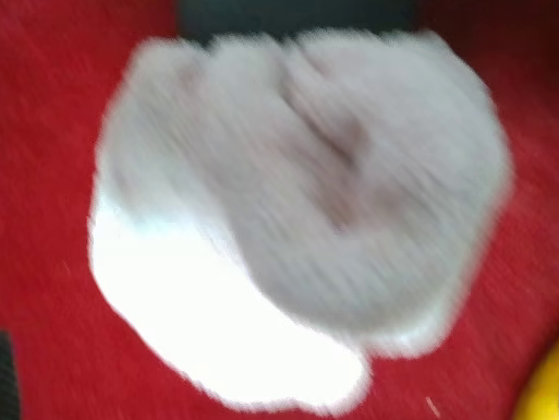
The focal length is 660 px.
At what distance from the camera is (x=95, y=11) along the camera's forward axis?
21.2 cm

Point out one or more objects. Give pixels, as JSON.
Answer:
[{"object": "towel", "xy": [305, 194]}]

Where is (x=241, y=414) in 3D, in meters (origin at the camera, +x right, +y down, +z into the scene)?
(-0.013, 0.067, 0.220)

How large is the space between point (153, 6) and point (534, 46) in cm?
11.6

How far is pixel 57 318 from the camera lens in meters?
0.226

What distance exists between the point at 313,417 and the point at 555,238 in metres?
0.093

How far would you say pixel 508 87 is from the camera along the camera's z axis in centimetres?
19.7

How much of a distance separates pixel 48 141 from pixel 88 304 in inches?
2.22

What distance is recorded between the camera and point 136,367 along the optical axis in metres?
0.224

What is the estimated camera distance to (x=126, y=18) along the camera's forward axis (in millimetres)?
211

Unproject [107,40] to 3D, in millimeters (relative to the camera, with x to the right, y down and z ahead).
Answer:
(-56, -55, 213)

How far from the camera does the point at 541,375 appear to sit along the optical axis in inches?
8.06

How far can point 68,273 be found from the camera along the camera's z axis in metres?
0.224

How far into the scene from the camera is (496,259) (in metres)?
0.204
